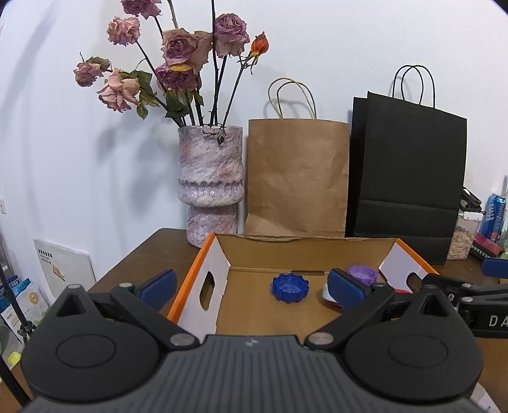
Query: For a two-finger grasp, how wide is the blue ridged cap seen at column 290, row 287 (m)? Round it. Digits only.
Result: 0.05
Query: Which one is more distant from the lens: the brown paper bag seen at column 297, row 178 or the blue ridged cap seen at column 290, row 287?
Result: brown paper bag
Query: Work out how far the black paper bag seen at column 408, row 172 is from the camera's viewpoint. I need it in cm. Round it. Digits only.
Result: 37
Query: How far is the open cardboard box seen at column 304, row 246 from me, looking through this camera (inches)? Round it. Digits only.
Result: 15
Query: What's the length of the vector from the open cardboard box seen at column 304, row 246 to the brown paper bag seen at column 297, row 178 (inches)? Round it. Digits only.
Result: 6
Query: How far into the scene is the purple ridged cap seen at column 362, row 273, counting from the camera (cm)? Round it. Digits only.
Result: 35
